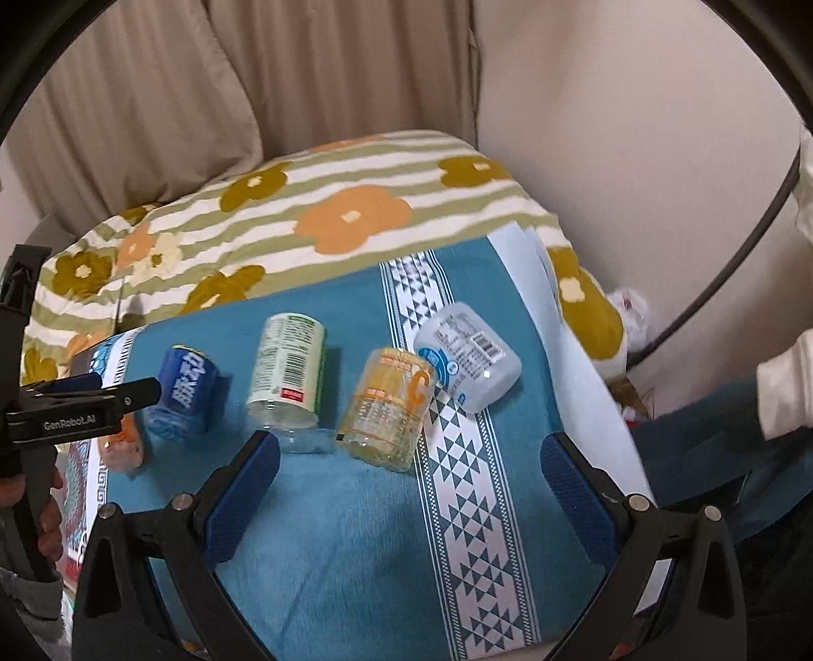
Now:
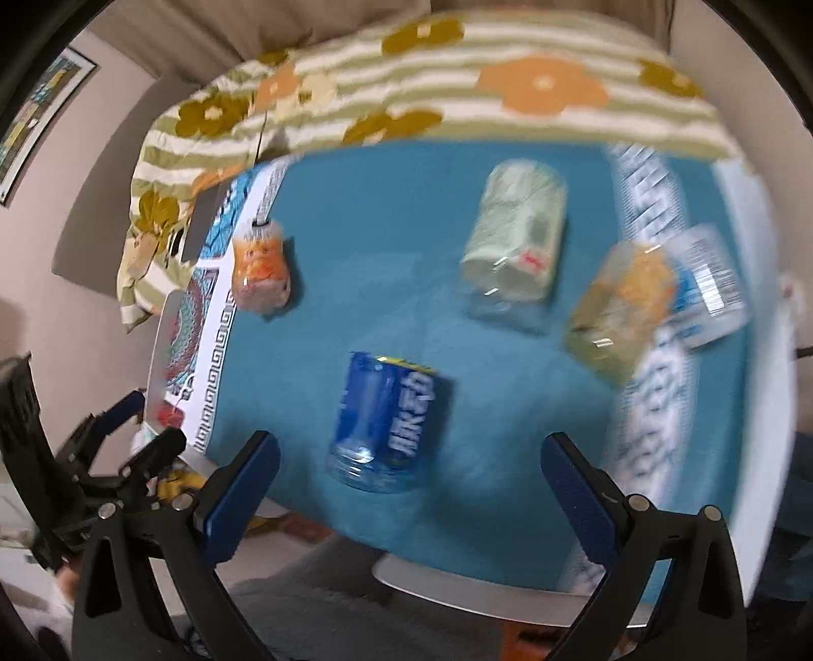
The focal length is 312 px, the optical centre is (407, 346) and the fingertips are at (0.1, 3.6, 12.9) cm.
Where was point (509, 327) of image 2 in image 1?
[300, 453]
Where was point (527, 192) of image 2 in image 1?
[282, 339]
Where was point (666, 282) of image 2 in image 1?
[412, 370]
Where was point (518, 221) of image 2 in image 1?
[276, 365]
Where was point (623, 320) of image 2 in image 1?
[372, 417]
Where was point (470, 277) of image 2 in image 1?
[257, 418]
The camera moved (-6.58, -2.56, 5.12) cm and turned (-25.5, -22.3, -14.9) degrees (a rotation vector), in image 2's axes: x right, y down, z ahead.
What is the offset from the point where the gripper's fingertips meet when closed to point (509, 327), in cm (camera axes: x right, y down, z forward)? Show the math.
Same point in image 1: (300, 453)
Lens distortion: too large to triangulate
Depth by eye ≈ 22.2 cm
Right of the camera ≈ 7.6 cm
Down from the camera ≈ -1.4 cm
From the fingertips = (right, down, depth) - fingertips = (7.6, -1.4, 22.2) - (0.1, 3.6, 12.9) = (7.5, -5.0, 9.3) cm
Between the fingers? no
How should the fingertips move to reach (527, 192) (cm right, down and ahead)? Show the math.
Same point in image 1: (282, 339)
Lens distortion: too large to triangulate
Depth by eye ≈ 17.1 cm
Right of the camera ≈ 7.7 cm
Down from the camera ≈ -9.9 cm
From the fingertips = (right, down, depth) - fingertips = (7.7, -9.9, 17.1) - (0.1, 3.6, 12.9) = (7.6, -13.5, 4.2) cm
Between the fingers? no
